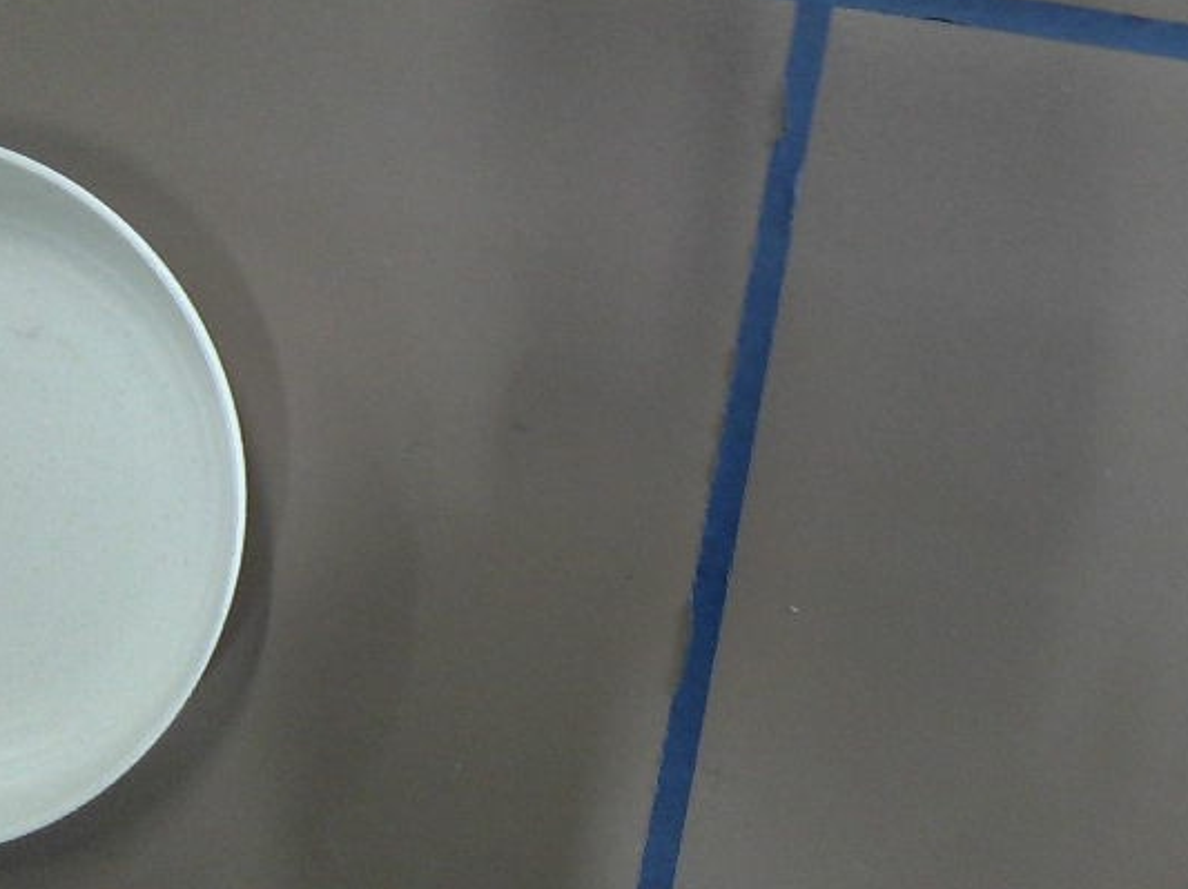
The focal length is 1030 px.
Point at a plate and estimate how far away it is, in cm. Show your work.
Location: (81, 440)
Opposite edges: (82, 190), (82, 805)
Apparent span = 805 − 190 = 615 px
Physical span ≈ 17.5 cm
Distance = focal length × physical span / apparent span = 1030 × 17.5 / 615 = 29.3 cm
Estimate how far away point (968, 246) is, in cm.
29.3
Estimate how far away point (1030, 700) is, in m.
0.295
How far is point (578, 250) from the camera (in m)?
0.300
